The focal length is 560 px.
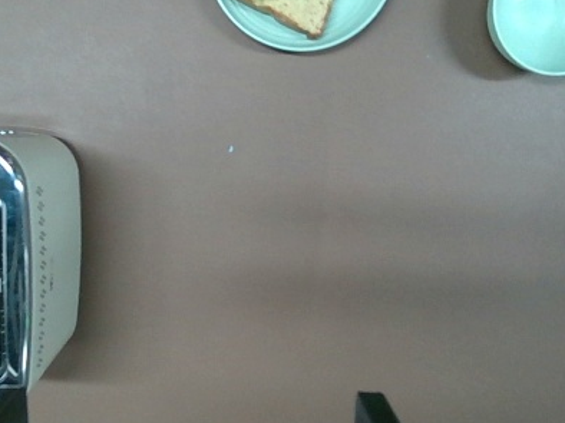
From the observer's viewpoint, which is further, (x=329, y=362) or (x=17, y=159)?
(x=329, y=362)

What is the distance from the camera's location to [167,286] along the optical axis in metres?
0.632

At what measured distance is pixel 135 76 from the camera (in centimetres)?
59.6

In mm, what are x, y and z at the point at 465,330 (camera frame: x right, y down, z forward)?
(212, 139, 672)

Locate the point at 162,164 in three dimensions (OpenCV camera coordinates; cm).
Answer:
(-13.4, -5.3, 61.2)

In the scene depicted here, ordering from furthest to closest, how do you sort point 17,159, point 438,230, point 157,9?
1. point 438,230
2. point 157,9
3. point 17,159

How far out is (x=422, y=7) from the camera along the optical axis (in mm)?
615

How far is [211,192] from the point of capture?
622 mm

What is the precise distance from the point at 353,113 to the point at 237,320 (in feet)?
0.883

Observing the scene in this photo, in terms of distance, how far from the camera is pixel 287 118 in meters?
0.618

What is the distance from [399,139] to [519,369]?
1.020ft

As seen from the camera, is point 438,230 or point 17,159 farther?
point 438,230

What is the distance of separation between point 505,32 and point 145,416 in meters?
0.592

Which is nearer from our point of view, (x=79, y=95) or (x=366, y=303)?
(x=79, y=95)

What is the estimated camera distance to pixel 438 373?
67.7 centimetres

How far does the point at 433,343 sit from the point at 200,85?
402mm

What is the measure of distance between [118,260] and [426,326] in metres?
0.366

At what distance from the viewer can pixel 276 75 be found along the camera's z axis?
611 mm

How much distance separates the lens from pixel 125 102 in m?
0.599

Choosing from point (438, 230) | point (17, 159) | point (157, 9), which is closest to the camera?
point (17, 159)

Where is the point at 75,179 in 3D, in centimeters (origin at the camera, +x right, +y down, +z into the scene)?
(-22.1, -3.4, 57.4)

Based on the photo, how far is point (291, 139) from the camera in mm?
622

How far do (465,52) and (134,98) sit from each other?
0.366 meters
